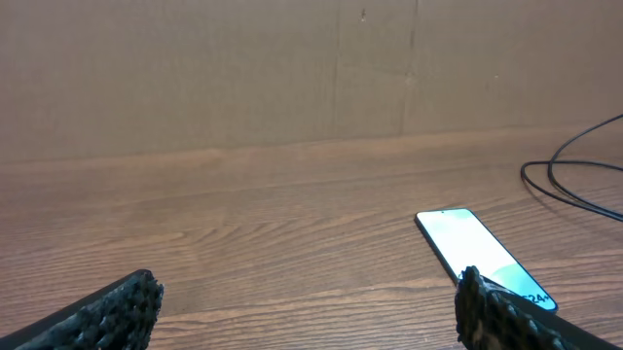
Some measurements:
### Give me the side offset to the phone, measured from the fingertips.
Just about 17.2 centimeters right.

### What is the distance between the camera and the phone?
I'd estimate 35.2 centimeters.

